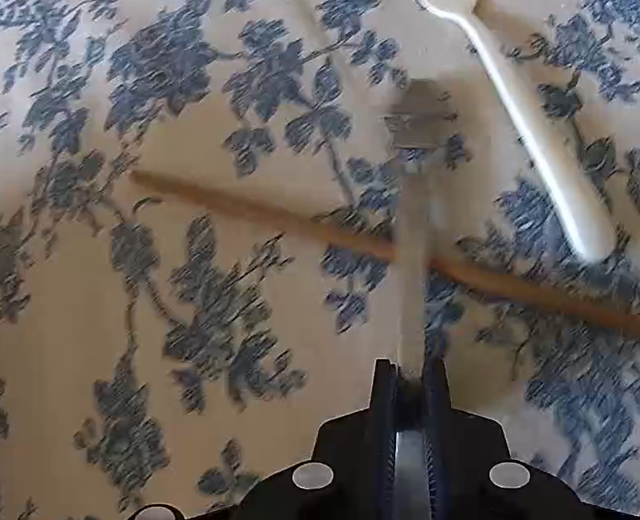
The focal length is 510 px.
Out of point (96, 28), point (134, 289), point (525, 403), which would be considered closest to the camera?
point (525, 403)

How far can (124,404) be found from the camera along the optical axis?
0.141 metres

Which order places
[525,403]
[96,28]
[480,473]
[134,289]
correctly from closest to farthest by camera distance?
[480,473] → [525,403] → [134,289] → [96,28]

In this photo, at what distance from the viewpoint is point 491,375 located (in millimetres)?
124

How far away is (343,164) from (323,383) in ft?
0.216

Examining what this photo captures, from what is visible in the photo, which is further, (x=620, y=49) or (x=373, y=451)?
(x=620, y=49)

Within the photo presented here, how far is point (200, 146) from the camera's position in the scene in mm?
168

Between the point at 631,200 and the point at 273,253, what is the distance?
10.9 cm

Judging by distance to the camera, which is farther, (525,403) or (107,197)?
(107,197)

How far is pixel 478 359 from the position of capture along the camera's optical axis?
12.7cm

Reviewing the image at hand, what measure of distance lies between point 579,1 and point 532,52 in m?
0.041

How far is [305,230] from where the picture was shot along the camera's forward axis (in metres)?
0.149

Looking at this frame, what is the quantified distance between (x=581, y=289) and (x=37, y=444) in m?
0.174

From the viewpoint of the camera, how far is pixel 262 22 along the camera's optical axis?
0.186 m

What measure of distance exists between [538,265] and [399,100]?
7.0 centimetres

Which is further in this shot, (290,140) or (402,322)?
(290,140)

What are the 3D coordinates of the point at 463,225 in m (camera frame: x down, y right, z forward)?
(-0.010, 0.040, 0.140)

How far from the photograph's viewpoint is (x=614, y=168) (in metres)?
0.138

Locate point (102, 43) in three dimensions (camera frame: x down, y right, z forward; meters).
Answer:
(-0.095, -0.102, 0.202)

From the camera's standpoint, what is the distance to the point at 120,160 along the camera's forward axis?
0.174 meters

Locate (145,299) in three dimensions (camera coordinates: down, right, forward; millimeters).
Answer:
(12, -54, 151)

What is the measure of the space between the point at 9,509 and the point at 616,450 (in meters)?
0.188

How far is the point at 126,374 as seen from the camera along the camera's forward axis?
0.144 m
